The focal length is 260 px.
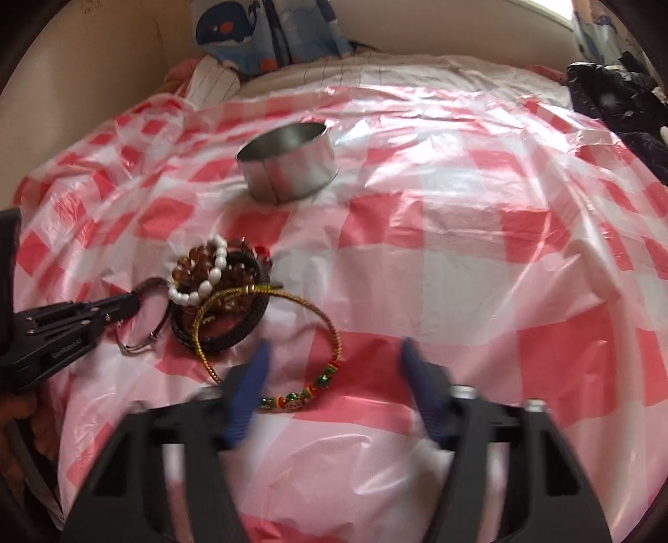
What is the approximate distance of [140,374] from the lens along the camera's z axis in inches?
5.19

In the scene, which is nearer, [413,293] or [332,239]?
[413,293]

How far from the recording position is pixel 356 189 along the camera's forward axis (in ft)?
0.686

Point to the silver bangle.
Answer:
(144, 334)

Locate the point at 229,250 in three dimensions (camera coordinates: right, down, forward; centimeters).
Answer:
(-7.2, -2.0, 16.5)

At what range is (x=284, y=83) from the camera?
584 millimetres

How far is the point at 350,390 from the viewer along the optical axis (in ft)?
0.389

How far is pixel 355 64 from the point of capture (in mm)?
599

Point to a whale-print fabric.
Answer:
(246, 29)

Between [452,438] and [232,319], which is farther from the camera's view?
[232,319]

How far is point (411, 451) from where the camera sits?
3.65 inches

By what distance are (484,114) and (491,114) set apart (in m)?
0.015

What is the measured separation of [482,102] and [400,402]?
1.761 ft

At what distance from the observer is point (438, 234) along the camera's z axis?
0.521ft

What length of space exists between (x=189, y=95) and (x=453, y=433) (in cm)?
81.0

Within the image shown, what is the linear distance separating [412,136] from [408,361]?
0.271 metres

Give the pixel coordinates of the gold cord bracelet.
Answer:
(334, 329)

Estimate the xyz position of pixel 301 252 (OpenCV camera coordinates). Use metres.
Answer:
(-0.024, -0.019, 0.175)

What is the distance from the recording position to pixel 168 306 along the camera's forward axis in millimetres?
167

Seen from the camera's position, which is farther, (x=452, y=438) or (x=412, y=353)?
(x=412, y=353)
